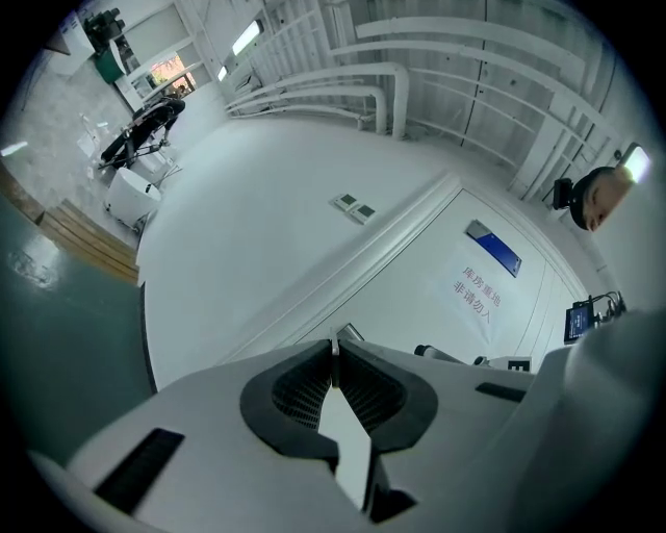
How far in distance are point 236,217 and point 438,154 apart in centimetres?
131.6

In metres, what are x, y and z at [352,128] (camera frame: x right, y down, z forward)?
(0.174, -1.181, 1.108)

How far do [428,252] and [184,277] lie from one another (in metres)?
1.220

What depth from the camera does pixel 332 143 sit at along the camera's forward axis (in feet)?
3.324

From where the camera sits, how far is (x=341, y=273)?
20.98 inches

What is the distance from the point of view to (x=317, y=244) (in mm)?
621

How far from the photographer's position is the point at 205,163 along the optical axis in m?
1.565

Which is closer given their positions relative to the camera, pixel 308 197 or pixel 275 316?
pixel 275 316

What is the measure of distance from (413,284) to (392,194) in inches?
17.13

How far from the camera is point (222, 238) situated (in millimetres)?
766

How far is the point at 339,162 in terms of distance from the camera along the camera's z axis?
0.861 metres

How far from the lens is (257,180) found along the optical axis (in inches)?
37.78

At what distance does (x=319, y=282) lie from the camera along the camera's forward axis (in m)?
0.533

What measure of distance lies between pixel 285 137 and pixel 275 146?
173mm

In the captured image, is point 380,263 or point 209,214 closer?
point 380,263

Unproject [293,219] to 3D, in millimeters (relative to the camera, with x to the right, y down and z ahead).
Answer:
(-178, -214, 709)

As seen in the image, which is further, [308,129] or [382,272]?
[308,129]
